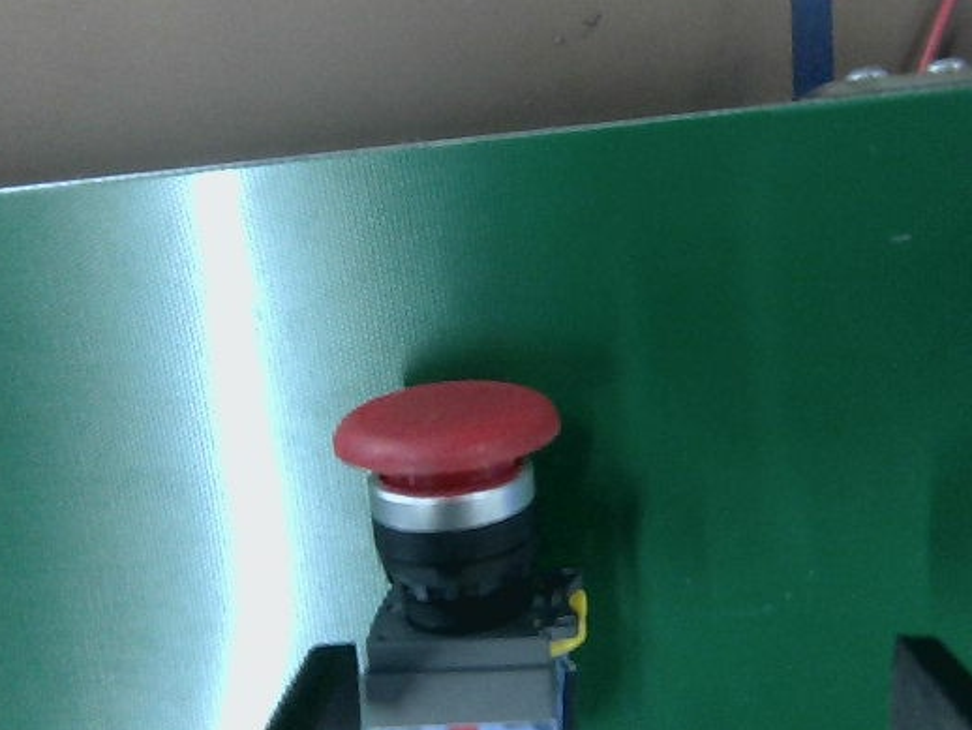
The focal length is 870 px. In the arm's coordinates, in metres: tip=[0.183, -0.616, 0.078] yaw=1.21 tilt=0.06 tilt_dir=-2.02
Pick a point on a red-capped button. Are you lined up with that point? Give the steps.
Red-capped button: pixel (462, 434)
Spot straight below the gripper: (619, 628)
Gap right in the picture ≈ -0.025 m
Gap up in the picture ≈ 0.046 m
Picture right, in the arm's axes = (cos(yaw), sin(yaw)) = (cos(1.21), sin(1.21)) = (0.353, 0.936)
Picture up, in the arm's axes = (-sin(yaw), cos(yaw)) = (-0.936, 0.353)
Move = gap right × picture right + gap up × picture up = -0.025 × (0.353, 0.936) + 0.046 × (-0.936, 0.353) = (-0.052, -0.007) m
Goal = tip + move = (0.183, -0.616) + (-0.052, -0.007) = (0.131, -0.623) m
Length of the move = √((-0.052)² + (-0.007)²) = 0.052 m
Lined up (within 0.02 m)? 0.052 ≥ 0.02, so no
